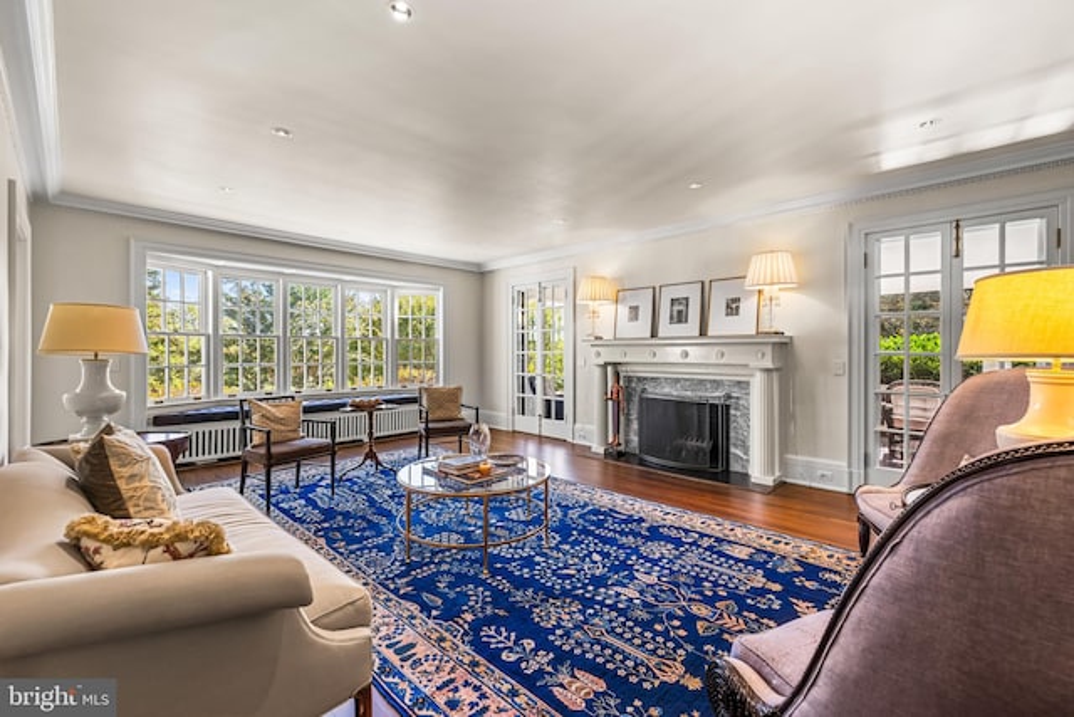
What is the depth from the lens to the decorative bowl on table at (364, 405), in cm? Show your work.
Edge pixels: (349, 405), (383, 404)
True size across the line of sight ≈ 32.5 cm
Apparent size = √((383 - 349)² + (405 - 404)²) = 34 px
Focal length ≈ 490 px
Depth = focal length × true size / apparent size = 490 × 32.5 / 34 = 468.4 cm
